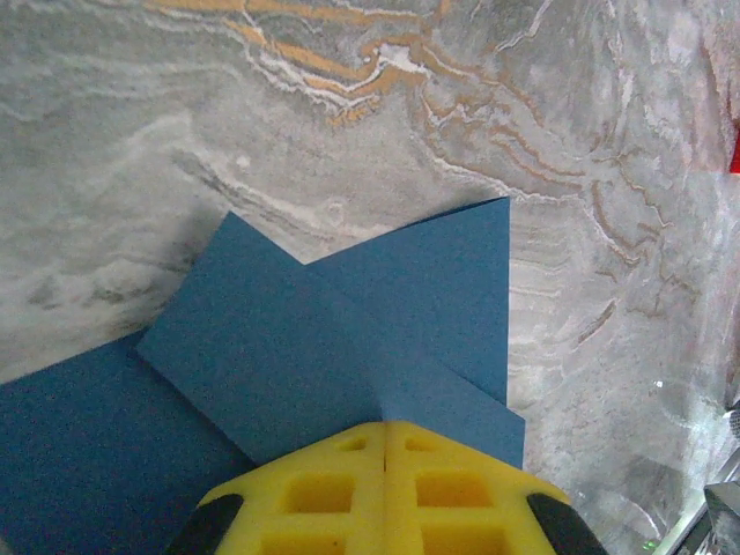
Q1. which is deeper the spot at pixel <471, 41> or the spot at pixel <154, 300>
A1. the spot at pixel <471, 41>

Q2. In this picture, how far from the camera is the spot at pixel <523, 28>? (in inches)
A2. 3.6 inches

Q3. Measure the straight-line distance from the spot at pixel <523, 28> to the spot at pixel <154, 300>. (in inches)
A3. 3.4 inches

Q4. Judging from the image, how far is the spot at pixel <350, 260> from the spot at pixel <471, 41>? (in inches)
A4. 1.8 inches

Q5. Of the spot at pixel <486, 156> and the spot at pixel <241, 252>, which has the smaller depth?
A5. the spot at pixel <241, 252>

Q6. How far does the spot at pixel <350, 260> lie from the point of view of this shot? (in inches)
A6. 3.0 inches

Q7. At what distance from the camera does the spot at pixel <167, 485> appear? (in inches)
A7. 2.6 inches

